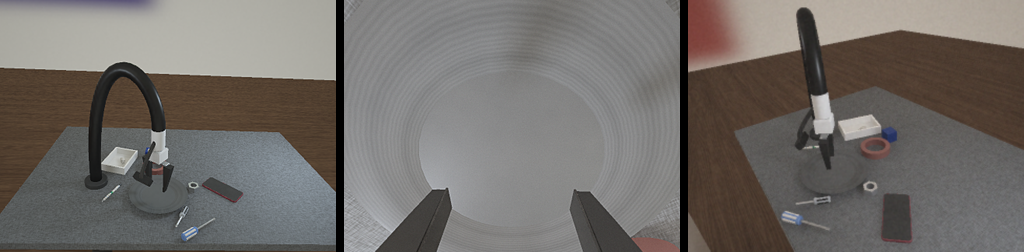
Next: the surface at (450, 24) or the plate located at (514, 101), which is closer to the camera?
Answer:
The surface at (450, 24)
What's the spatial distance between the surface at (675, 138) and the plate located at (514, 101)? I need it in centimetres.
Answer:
9.4 centimeters
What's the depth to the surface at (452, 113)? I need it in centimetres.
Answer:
12.2 centimeters
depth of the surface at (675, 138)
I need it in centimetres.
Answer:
11.7 centimeters
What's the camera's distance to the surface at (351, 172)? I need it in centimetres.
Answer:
12.4 centimeters
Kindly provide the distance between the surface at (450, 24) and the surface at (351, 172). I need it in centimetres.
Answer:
11.1 centimeters
